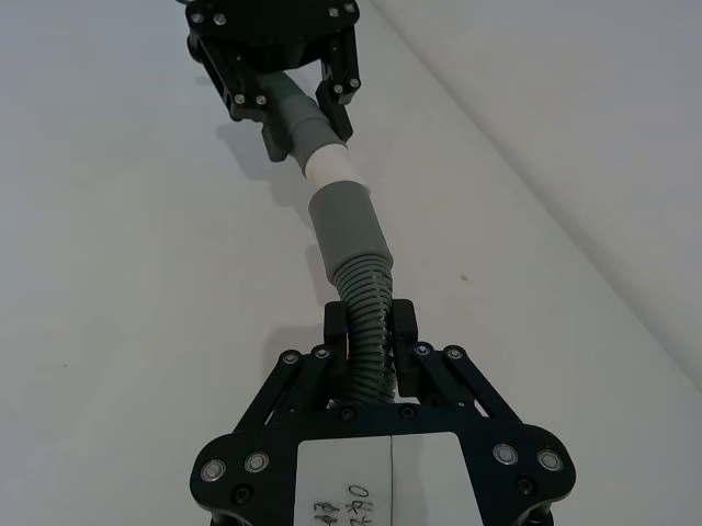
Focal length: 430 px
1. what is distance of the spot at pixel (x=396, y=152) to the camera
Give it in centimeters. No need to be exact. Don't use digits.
thirty-six centimetres
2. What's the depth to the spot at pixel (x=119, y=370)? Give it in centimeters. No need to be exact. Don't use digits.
twenty centimetres
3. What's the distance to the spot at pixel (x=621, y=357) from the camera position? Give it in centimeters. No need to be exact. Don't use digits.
thirty centimetres
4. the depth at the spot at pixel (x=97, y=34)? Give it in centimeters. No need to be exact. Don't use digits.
thirty-five centimetres
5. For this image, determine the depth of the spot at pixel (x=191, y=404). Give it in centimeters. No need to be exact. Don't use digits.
twenty centimetres
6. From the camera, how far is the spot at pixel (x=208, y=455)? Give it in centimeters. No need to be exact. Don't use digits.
eleven centimetres
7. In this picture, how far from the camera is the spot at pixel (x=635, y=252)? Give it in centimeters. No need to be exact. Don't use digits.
thirty-eight centimetres
